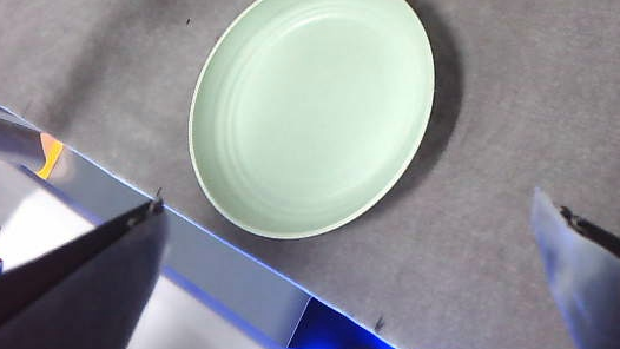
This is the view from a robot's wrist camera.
Input: how far left-right is the plate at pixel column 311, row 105 relative to the hand
Give it in m.
Output: 0.032 m to the left
Input: How far must the jaws travel forward to reach the level of the plate? Give it in m.
Output: approximately 0.256 m
